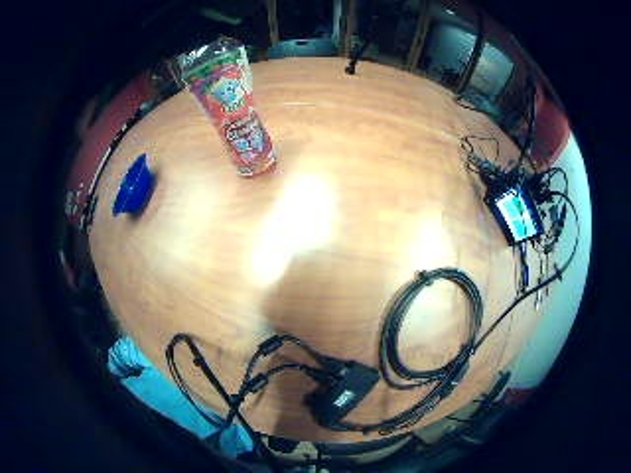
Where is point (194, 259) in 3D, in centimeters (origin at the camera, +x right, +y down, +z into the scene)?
(-17.2, 4.3, 16.2)

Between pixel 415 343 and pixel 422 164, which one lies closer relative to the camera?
pixel 415 343

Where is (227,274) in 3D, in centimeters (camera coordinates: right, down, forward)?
(-11.2, 5.7, 15.7)

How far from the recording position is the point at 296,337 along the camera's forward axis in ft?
0.447

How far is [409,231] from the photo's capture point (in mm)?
173

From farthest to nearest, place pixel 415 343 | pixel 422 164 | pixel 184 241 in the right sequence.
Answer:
pixel 422 164
pixel 184 241
pixel 415 343

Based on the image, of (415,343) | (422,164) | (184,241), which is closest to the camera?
(415,343)

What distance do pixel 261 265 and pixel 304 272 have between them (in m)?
0.051

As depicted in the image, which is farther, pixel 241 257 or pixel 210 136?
pixel 210 136

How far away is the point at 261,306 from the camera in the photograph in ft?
0.481

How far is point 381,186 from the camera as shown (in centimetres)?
19.5

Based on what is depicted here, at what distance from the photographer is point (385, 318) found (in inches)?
5.56

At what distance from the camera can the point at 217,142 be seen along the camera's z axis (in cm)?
23.2

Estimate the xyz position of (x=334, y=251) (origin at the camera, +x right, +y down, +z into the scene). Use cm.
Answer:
(1.6, 2.7, 16.7)

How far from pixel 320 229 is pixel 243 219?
100 millimetres

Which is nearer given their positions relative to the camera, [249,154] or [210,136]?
[249,154]

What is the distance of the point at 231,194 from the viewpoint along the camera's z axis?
19.3 centimetres

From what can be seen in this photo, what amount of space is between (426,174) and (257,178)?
0.880 feet

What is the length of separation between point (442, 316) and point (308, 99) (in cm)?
47.6

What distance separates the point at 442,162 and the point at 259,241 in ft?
1.108

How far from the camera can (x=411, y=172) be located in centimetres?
20.5

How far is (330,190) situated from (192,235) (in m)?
0.208

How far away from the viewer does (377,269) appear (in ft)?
0.523
